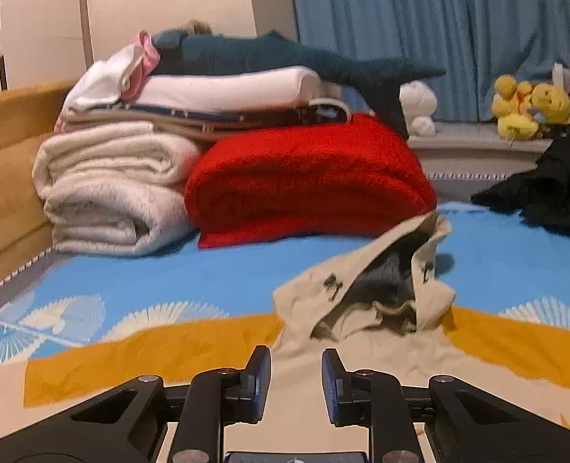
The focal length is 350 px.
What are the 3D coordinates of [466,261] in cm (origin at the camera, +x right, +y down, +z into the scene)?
(36.1, 5.4, 63.7)

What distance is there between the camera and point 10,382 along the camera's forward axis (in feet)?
1.533

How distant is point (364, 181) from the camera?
0.738 m

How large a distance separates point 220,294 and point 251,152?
32.0 centimetres

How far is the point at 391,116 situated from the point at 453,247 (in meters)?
0.409

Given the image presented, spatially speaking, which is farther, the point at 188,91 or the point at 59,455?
the point at 188,91

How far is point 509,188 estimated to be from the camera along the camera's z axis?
877 millimetres

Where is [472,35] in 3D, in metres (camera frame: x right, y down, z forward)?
(1.005, -1.117, 1.548)

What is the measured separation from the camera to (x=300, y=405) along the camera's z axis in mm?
367

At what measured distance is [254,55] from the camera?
0.922m

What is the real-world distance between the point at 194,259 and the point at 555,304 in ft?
2.565

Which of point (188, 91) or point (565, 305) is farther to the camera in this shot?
point (188, 91)

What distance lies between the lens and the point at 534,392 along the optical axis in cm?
30.4

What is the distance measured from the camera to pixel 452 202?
0.926 metres

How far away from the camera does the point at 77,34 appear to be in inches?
51.10

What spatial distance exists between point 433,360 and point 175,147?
788 millimetres

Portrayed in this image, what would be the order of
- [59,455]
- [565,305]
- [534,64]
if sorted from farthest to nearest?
[534,64]
[565,305]
[59,455]
